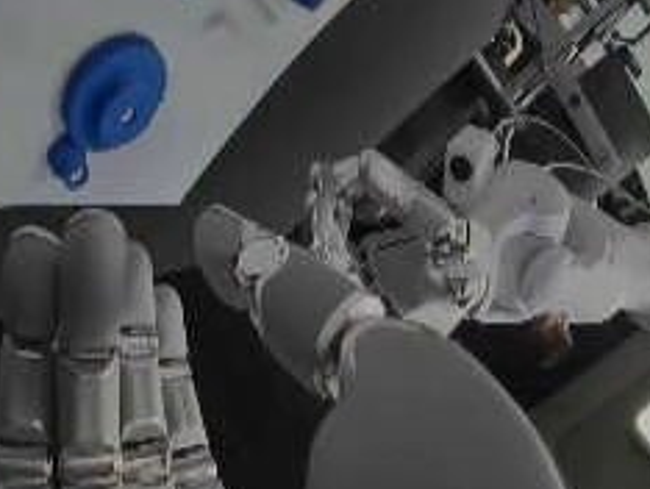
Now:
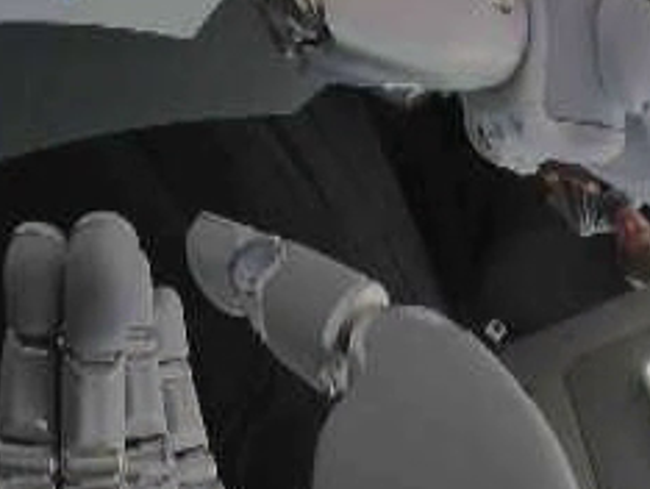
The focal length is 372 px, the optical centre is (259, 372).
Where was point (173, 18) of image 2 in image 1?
[161, 192]
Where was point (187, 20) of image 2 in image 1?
[173, 192]
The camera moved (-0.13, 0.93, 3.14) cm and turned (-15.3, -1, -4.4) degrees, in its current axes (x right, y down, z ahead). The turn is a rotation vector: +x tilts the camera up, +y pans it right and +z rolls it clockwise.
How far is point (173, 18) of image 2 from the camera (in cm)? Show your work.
In image 1: (161, 192)
Lens distortion: too large to triangulate
Estimated depth: about 24.3 cm
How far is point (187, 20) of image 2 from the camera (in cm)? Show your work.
In image 1: (173, 192)
Lens distortion: too large to triangulate
Estimated depth: about 25.9 cm
